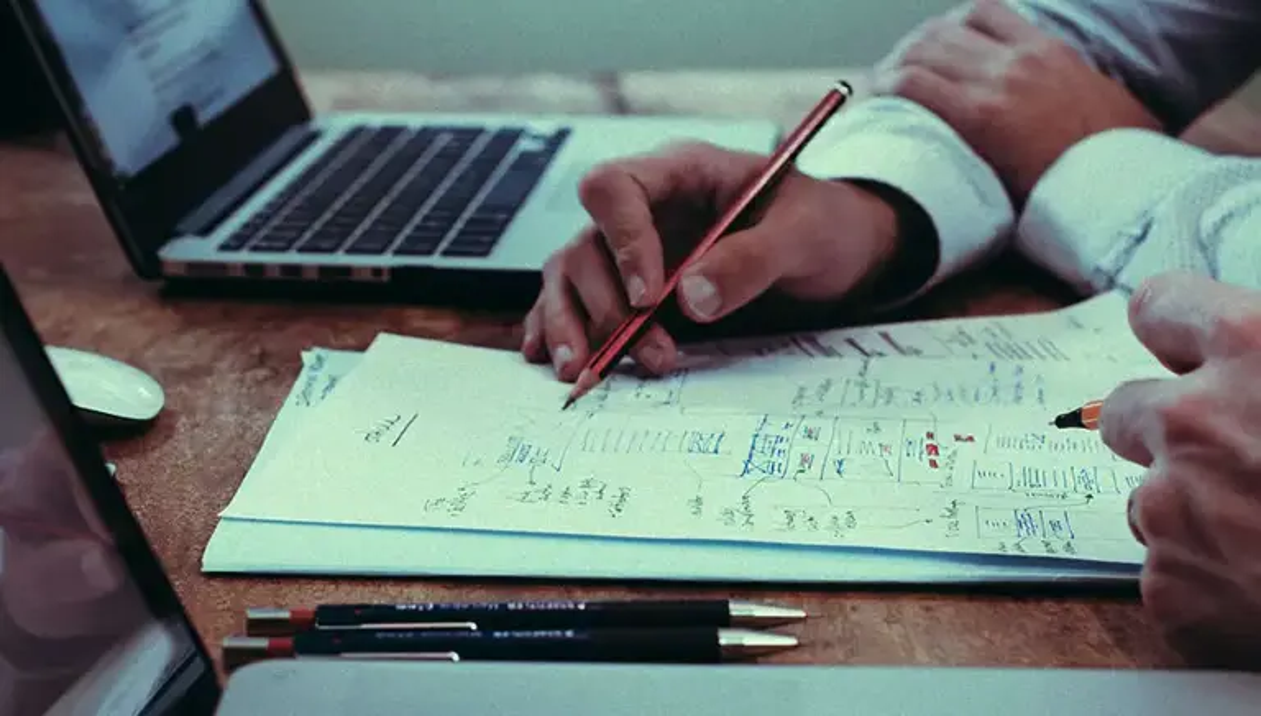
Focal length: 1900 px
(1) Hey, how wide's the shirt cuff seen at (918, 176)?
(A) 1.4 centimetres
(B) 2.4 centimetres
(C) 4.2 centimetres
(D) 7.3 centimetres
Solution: (D)
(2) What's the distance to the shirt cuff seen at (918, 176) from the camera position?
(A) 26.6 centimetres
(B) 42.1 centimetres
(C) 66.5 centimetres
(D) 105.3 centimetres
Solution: (C)
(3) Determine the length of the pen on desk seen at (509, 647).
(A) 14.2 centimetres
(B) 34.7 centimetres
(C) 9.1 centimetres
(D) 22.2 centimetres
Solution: (A)
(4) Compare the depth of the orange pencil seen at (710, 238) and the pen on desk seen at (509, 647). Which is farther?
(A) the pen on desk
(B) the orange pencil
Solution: (B)
